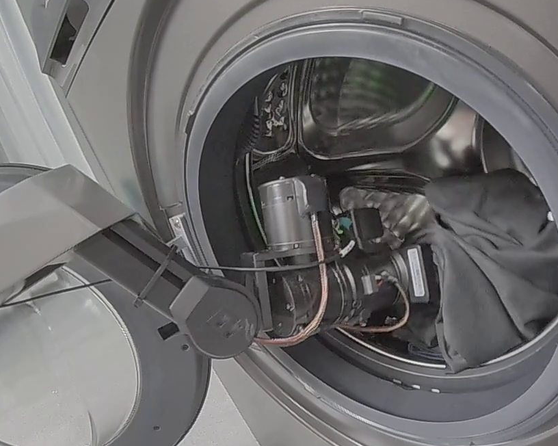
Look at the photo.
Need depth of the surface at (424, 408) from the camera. 27.3cm
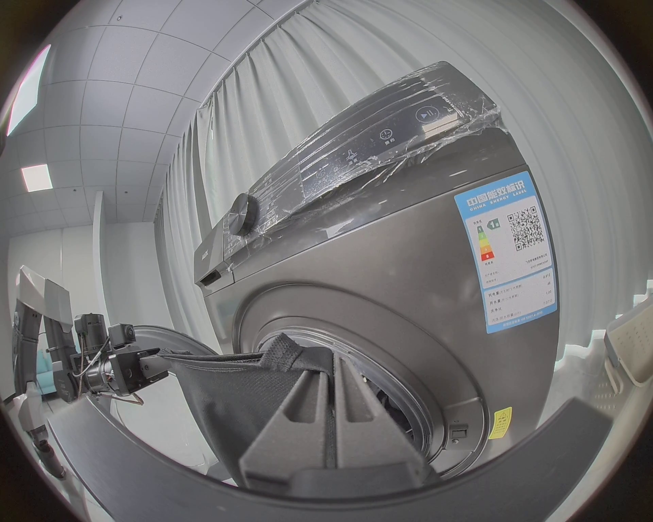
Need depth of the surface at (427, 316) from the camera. 13.2cm
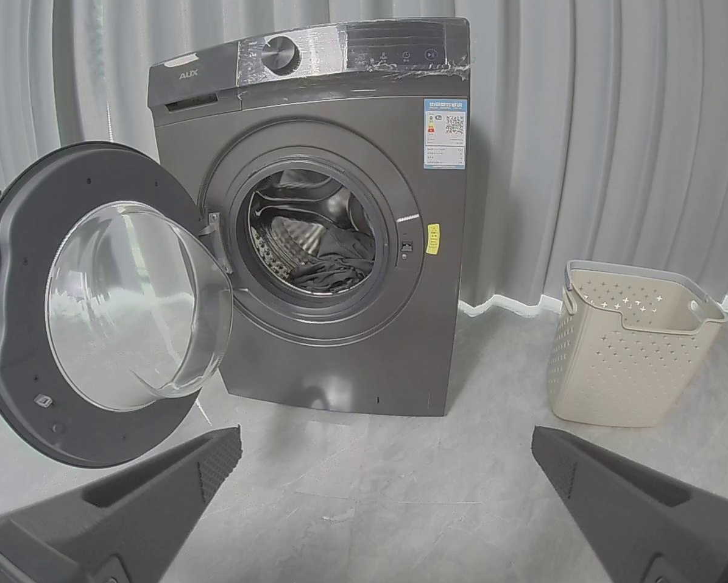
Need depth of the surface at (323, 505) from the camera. 58.4cm
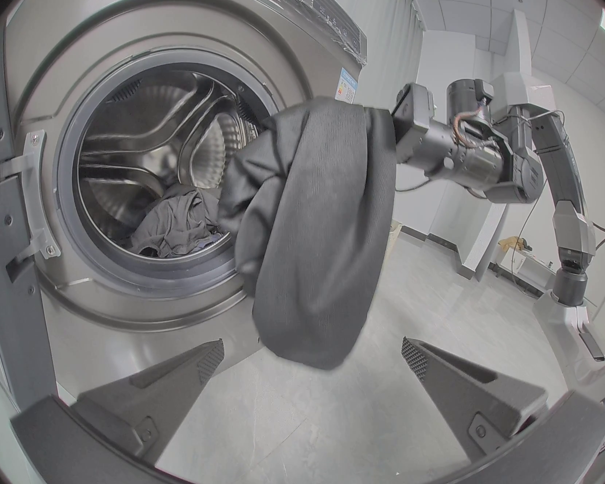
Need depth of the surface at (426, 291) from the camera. 100.5cm
